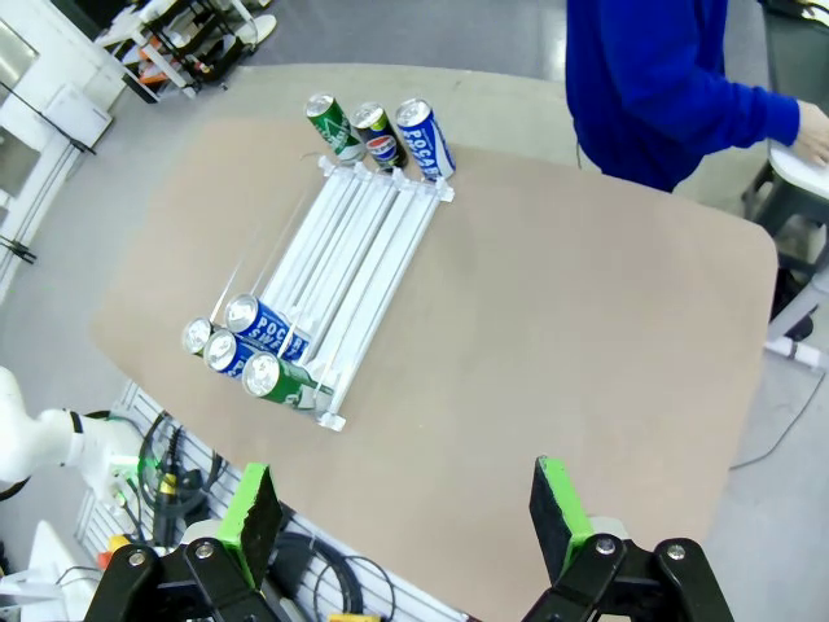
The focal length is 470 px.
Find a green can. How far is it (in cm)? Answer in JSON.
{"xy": [272, 379], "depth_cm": 50.3}
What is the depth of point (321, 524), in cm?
57.6
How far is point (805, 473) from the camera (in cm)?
106.1
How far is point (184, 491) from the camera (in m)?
0.813
